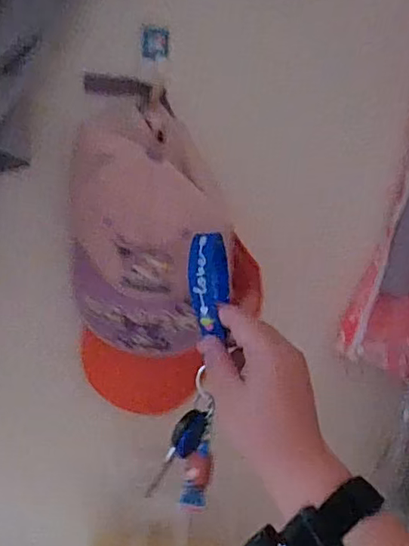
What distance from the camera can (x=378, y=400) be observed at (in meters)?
0.633

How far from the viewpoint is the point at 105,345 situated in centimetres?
54.5

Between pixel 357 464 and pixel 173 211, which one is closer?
pixel 173 211

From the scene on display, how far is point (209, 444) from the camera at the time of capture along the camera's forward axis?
15.77 inches

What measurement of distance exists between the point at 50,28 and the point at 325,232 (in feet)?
1.146

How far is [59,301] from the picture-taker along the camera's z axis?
558mm

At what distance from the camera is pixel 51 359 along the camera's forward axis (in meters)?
0.575

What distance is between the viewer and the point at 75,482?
0.579 m

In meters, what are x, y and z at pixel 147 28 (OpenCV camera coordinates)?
(-0.052, -0.223, 0.513)

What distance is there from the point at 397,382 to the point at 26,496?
1.458 feet

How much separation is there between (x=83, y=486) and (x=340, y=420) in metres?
0.304

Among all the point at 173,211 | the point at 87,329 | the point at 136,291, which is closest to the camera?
the point at 173,211

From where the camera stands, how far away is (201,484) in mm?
392

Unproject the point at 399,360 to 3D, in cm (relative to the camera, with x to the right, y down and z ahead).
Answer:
(22.6, 10.2, 62.5)

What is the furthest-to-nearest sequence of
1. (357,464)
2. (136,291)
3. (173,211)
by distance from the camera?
(357,464), (136,291), (173,211)

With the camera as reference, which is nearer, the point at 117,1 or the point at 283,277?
the point at 117,1

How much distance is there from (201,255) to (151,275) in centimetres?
7.6

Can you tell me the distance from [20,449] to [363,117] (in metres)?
0.520

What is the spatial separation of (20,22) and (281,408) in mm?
331

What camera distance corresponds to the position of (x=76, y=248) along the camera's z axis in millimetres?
506

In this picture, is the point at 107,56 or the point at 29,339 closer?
the point at 107,56

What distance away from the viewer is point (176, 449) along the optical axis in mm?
396

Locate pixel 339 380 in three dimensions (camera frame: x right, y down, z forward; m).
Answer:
(0.158, 0.126, 0.633)
